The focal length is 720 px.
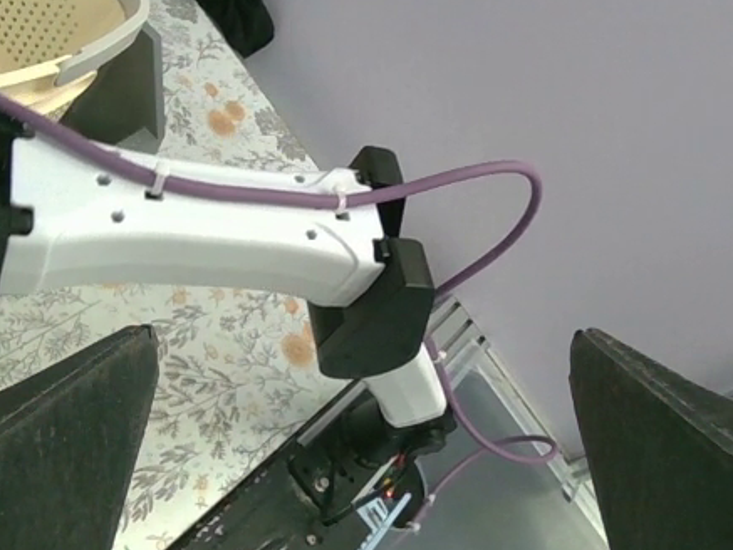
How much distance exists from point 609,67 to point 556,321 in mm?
339

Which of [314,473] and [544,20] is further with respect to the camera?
[544,20]

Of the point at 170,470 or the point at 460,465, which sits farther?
the point at 460,465

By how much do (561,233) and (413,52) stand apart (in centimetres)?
30.4

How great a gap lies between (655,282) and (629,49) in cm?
28.3

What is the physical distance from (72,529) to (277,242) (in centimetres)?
24.3

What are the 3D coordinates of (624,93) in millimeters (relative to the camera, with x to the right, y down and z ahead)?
(299, -211, 819)

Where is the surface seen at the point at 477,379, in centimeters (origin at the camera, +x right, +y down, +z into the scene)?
(14.9, 14.0, 97.8)

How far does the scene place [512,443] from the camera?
957 mm

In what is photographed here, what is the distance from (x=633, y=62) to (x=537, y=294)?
32.3 cm

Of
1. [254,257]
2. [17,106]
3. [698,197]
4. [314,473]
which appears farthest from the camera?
[698,197]

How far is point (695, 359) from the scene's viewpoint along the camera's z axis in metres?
0.896

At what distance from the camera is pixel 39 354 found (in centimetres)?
59.7

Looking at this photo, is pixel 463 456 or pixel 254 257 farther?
pixel 463 456

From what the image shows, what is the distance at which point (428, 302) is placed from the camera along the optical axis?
1.269 feet

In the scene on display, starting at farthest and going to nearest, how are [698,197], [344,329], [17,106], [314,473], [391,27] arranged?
[391,27] → [698,197] → [314,473] → [344,329] → [17,106]

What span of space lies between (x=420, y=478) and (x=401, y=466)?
1.22 inches

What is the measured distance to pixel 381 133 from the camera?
1.001 m

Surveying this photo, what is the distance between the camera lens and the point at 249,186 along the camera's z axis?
0.348 metres

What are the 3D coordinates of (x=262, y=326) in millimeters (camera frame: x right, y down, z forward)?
(-111, 54, 774)

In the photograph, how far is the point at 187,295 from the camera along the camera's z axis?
72.6cm

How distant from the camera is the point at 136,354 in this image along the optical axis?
0.136 meters

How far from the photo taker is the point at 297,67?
3.379 ft
